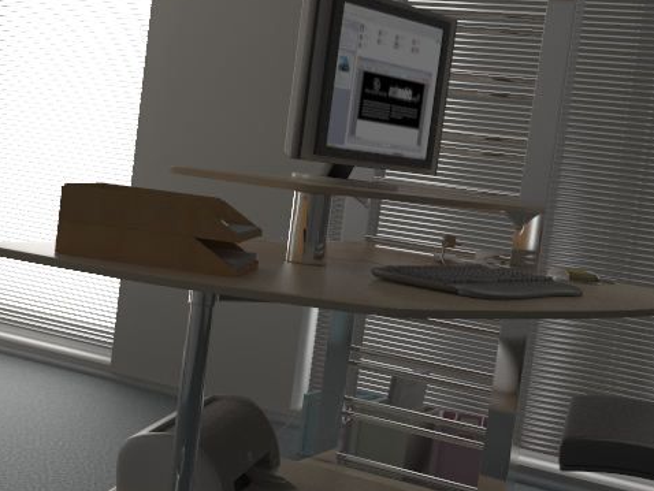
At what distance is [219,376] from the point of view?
4.42 meters

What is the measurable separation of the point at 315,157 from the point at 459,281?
537 mm

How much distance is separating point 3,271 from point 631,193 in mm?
2682

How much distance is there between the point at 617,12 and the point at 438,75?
120 centimetres

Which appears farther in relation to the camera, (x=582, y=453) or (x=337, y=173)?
(x=337, y=173)

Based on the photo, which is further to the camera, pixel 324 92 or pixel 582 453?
pixel 324 92

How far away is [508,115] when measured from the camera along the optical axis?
3994 millimetres

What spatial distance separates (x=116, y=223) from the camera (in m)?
1.98

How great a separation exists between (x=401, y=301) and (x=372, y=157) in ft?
2.75

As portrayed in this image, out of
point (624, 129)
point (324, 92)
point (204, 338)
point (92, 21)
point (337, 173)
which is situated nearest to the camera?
point (204, 338)

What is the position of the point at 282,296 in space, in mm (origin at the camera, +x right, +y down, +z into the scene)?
(-68, 77, 1836)

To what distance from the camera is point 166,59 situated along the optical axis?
4.52 m

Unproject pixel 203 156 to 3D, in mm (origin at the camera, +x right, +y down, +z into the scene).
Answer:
(-456, -326, 4445)

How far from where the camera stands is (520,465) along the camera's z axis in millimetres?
3909

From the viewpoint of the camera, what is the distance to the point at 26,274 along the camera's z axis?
4913 mm

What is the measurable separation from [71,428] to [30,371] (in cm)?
87

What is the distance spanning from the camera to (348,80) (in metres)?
2.63

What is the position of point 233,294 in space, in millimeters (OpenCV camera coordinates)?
(-143, 75, 1844)

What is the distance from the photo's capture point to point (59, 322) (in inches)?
190

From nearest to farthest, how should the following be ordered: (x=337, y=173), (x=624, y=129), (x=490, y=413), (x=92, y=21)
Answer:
1. (x=337, y=173)
2. (x=490, y=413)
3. (x=624, y=129)
4. (x=92, y=21)

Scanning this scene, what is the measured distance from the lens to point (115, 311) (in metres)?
4.86

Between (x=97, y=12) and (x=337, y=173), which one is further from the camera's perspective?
(x=97, y=12)

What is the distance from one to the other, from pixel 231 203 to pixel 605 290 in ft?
6.46
